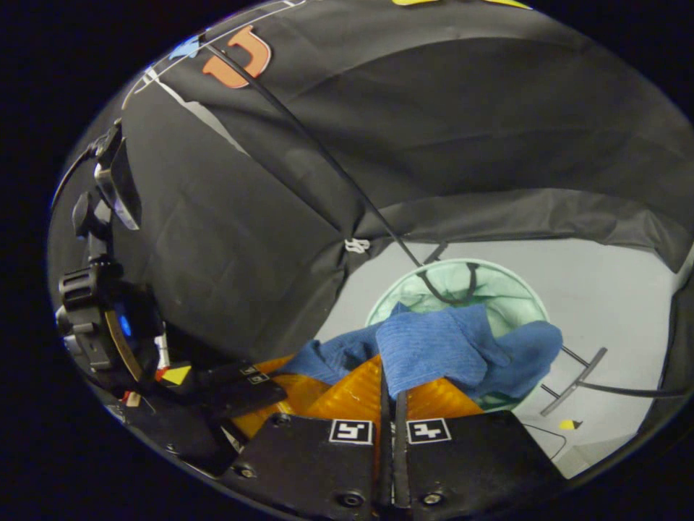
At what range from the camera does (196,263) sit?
0.869 meters

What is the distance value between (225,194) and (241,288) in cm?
48.0

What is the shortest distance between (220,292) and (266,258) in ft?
0.942

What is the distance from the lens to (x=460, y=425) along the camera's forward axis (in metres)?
0.056

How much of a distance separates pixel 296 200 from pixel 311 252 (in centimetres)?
29.1

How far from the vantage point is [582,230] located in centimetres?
46.0

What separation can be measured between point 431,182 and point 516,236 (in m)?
0.377

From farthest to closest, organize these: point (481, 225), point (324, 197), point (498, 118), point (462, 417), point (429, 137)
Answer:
point (324, 197) → point (481, 225) → point (429, 137) → point (498, 118) → point (462, 417)

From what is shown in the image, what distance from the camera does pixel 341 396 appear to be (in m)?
0.093

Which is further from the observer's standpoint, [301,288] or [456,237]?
[301,288]

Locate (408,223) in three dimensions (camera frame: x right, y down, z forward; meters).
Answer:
(0.248, -0.176, 0.918)

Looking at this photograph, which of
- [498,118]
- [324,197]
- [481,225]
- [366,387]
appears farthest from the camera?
[324,197]

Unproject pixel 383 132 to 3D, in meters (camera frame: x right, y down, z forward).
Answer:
(0.083, -0.407, 0.550)

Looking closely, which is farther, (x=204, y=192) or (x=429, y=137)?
(x=204, y=192)

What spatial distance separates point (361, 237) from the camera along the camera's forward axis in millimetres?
1129

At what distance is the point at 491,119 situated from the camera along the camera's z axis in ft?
1.220

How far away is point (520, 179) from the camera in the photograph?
0.503 meters

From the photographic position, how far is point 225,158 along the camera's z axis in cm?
75.9

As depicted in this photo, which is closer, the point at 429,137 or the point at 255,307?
the point at 429,137

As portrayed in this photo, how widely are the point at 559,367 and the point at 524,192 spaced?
62.1cm

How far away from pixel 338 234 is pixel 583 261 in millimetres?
1047

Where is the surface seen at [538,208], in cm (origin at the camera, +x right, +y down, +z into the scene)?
(61.3, -20.3, 54.7)

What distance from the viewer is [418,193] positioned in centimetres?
77.3
